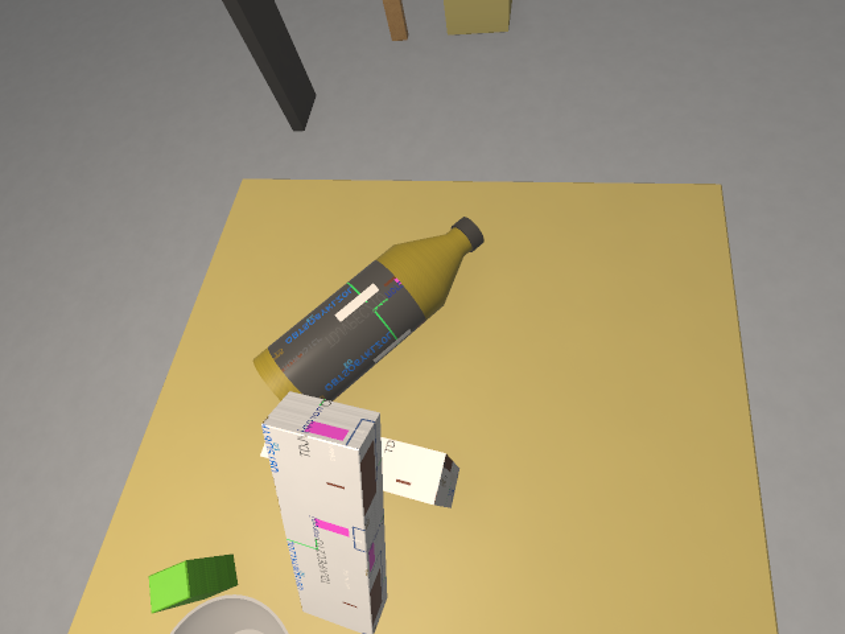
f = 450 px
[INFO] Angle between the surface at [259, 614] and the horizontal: 51 degrees
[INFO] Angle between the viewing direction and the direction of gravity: 26 degrees
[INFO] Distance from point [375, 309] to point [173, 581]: 0.231 m
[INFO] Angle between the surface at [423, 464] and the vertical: 90 degrees
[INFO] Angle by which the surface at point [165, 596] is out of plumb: 90 degrees
